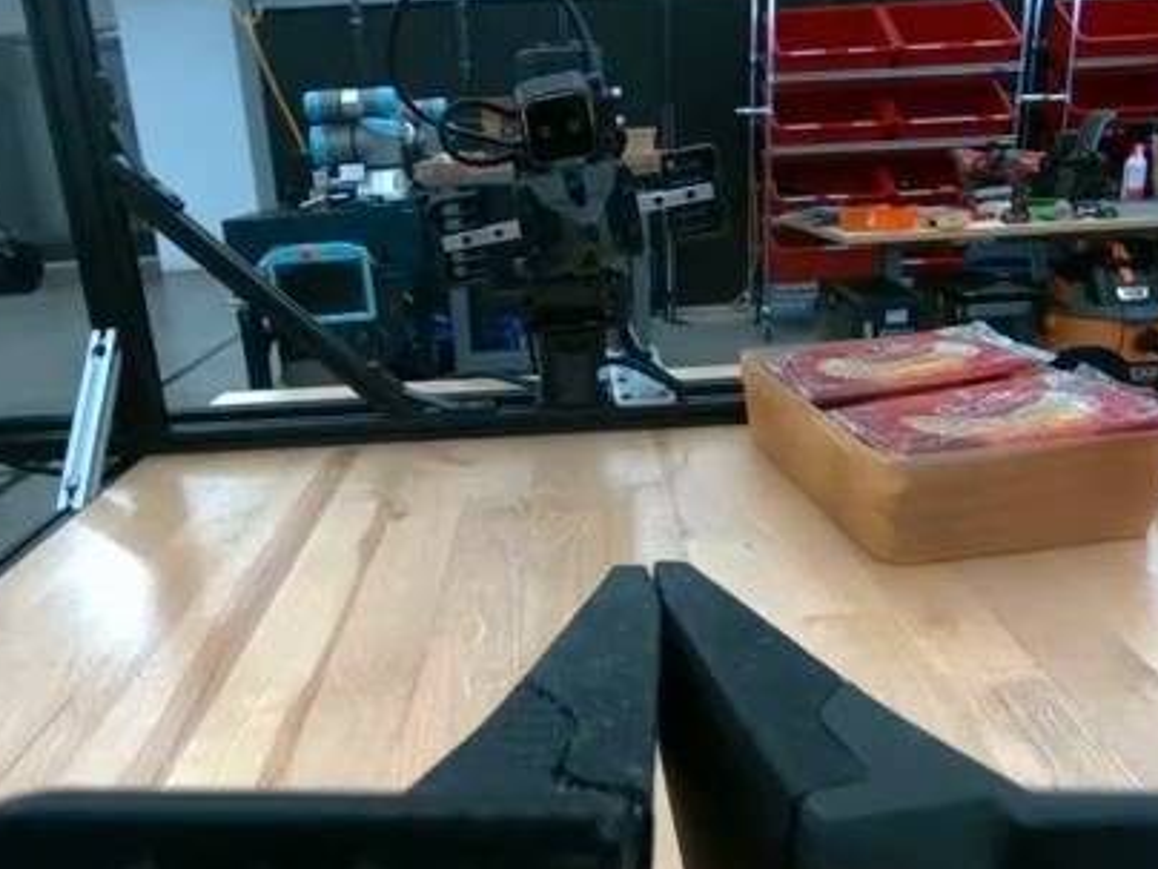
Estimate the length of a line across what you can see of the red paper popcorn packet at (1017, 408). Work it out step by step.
Actual span ≈ 18.1 cm
Opposite edges: (844, 425), (1155, 395)
Span in pixels = √((1155 - 844)² + (425 - 395)²) = 312 px
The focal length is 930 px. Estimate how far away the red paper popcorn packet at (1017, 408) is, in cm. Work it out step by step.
Depth = focal length × actual span / span in pixels = 930 × 18.1 / 312 = 54.0 cm
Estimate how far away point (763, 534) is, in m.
0.553
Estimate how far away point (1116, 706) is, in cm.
37.7
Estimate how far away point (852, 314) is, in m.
2.963
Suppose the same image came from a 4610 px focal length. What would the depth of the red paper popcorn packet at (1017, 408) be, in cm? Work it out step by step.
Depth = focal length × actual span / span in pixels = 4610 × 18.1 / 312 = 267.4 cm
